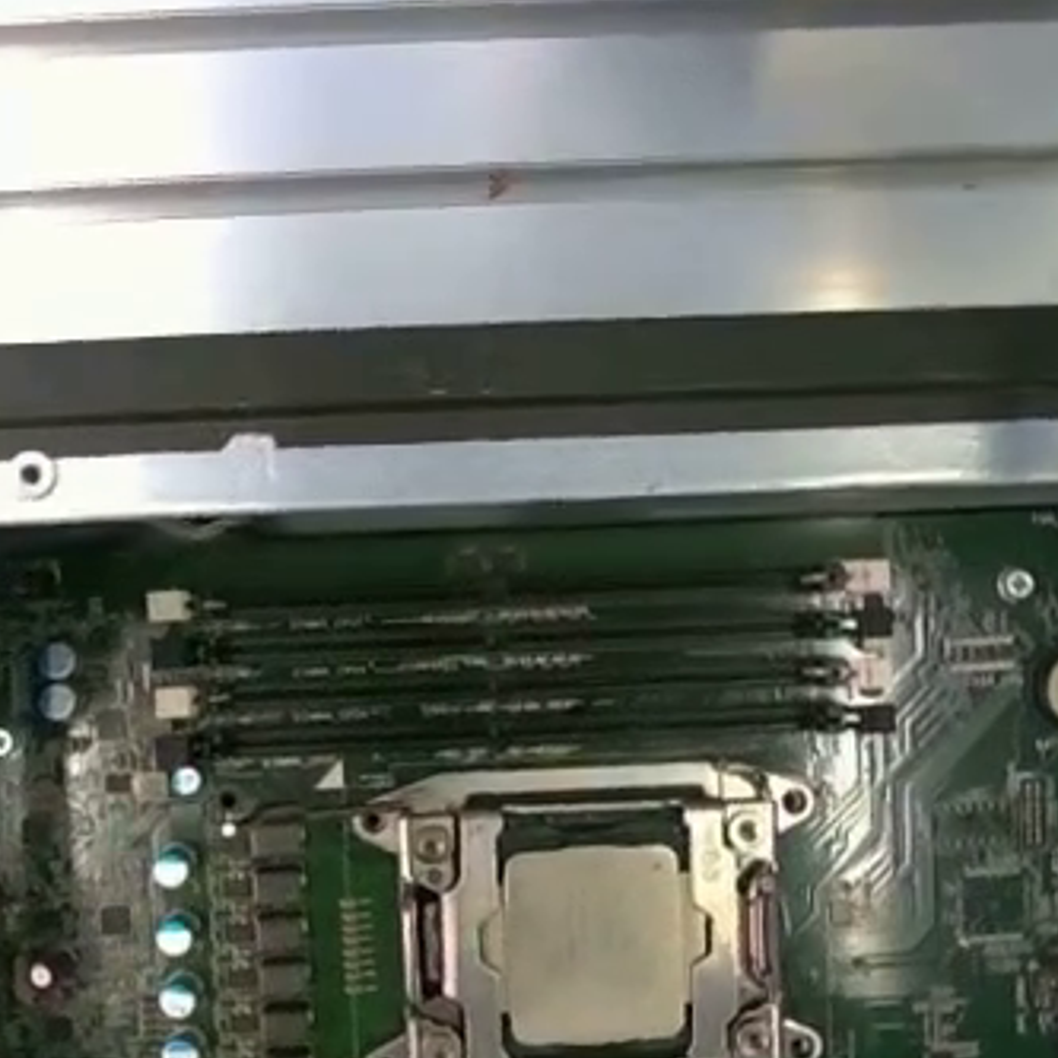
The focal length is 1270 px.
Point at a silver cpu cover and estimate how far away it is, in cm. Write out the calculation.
Location: (589, 910)
Opposite edges: (406, 941), (777, 927)
Size in pixels = sqrt((777 - 406)**2 + (941 - 927)**2) = 371 px
Actual size ~ 8.2 cm
Distance = focal length * actual size / size in pixels = 1270 * 8.2 / 371 = 28.1 cm
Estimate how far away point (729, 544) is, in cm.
27.9
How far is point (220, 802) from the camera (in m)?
0.281
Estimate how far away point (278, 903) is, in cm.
28.0
